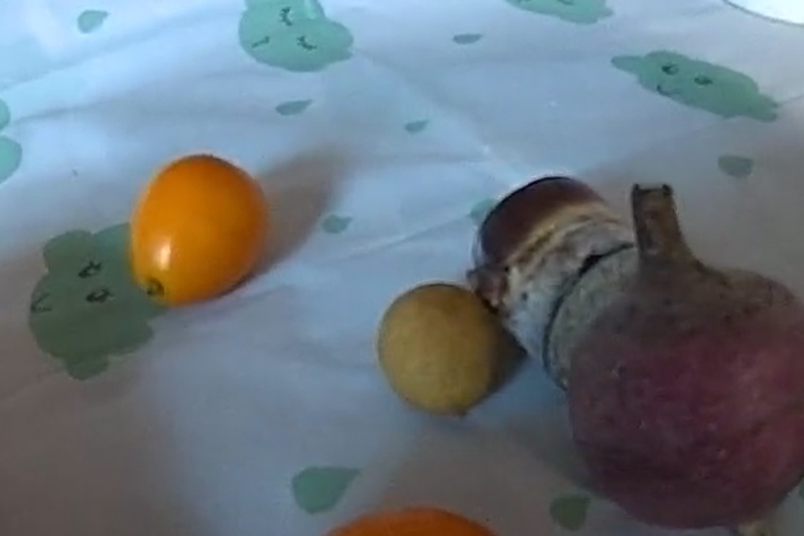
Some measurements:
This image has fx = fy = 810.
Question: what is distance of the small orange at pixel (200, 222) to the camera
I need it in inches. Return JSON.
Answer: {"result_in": 7.6}

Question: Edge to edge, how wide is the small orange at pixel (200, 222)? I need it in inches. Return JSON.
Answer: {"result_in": 1.4}

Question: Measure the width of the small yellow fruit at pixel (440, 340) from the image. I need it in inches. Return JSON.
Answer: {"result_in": 1.0}

